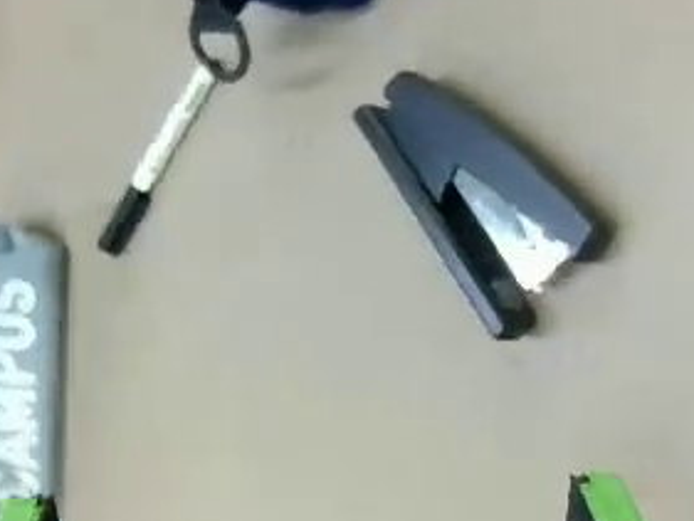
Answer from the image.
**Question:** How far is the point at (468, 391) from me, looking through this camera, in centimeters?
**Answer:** 40.0 cm

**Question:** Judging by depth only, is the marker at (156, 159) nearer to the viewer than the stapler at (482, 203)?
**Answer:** no

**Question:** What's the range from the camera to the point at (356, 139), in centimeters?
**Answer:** 43.4 cm

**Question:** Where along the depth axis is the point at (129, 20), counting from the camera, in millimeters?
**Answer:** 531 mm

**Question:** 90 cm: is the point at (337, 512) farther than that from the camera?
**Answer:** no

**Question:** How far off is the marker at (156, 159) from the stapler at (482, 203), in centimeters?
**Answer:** 21.4 cm

